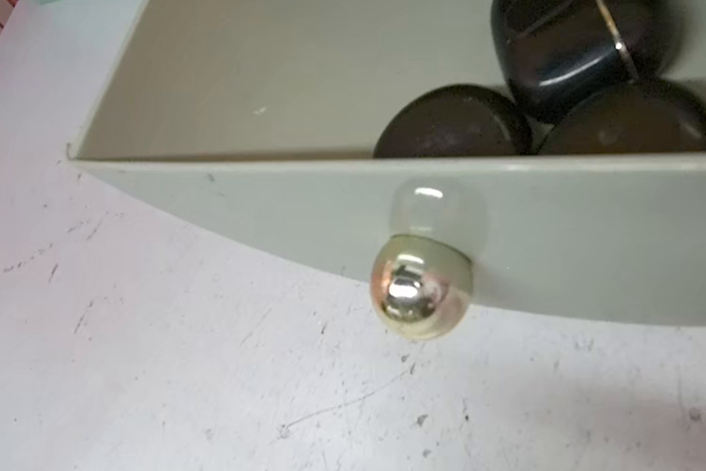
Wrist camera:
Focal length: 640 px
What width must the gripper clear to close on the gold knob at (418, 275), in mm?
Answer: 22
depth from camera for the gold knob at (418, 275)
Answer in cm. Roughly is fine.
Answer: 14
